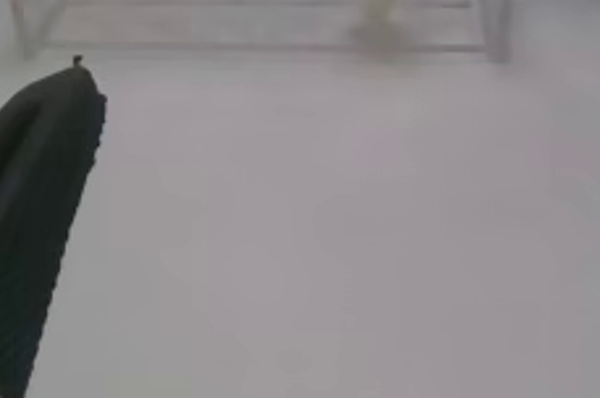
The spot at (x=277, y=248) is 0.00 m above the tabletop.
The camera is 0.24 m above the tabletop.
